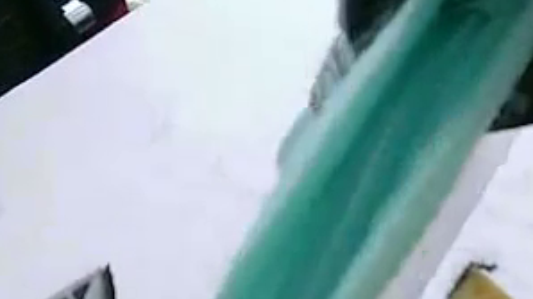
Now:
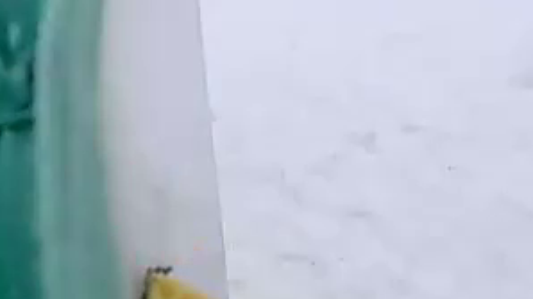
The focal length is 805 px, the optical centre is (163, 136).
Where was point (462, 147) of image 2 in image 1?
out of view
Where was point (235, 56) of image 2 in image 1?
hidden
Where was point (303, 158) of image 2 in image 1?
[502, 173]
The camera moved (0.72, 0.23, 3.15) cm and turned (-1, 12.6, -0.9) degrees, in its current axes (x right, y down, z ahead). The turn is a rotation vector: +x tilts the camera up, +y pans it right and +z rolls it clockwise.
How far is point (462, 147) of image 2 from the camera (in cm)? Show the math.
In image 1: out of view, so can't triangulate
Depth by eye ≈ 36.3 cm
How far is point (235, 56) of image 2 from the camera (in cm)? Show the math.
In image 1: hidden, so can't triangulate
Depth by eye ≈ 44.7 cm
